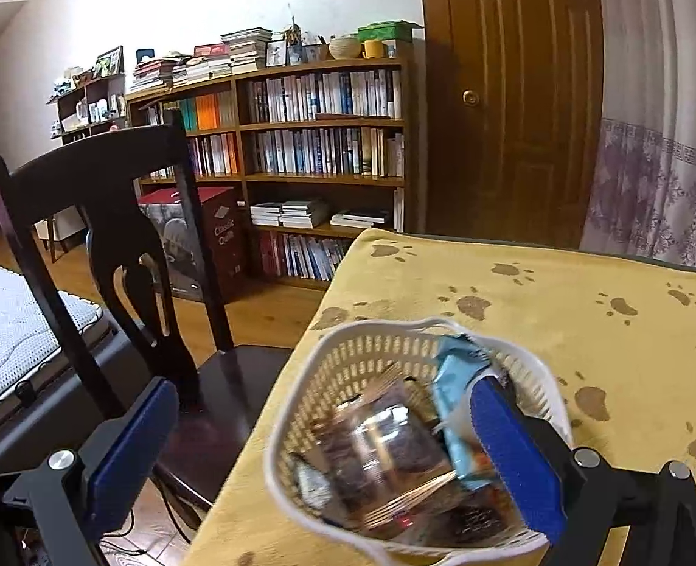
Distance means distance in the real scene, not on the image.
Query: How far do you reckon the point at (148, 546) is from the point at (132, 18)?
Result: 2.83 meters
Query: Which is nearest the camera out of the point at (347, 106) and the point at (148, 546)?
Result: the point at (148, 546)
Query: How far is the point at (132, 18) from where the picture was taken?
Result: 1.72 meters
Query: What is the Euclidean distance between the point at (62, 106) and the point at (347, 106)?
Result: 2.39 meters
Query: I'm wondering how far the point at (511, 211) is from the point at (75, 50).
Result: 3.32 meters
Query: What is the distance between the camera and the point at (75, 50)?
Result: 1.95 meters
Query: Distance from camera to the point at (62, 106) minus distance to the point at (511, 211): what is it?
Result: 0.42 meters
